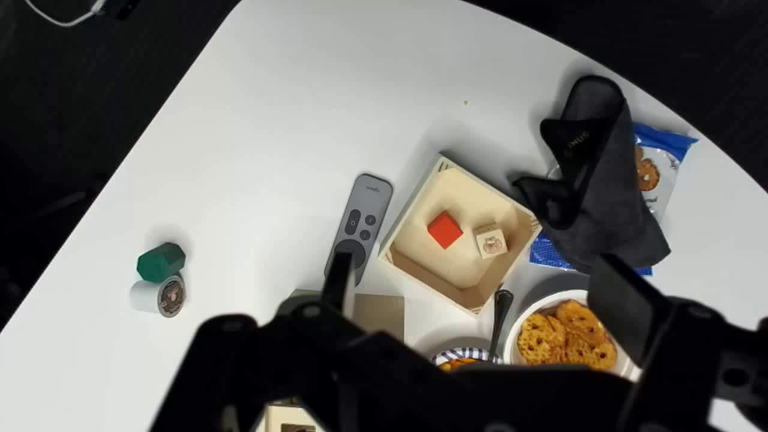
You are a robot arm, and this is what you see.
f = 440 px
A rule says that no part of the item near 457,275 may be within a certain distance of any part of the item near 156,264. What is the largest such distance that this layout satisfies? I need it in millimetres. 243
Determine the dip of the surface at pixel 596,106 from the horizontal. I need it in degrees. 14
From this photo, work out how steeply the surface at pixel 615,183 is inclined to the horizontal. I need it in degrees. 9
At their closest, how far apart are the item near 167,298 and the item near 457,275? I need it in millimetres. 251
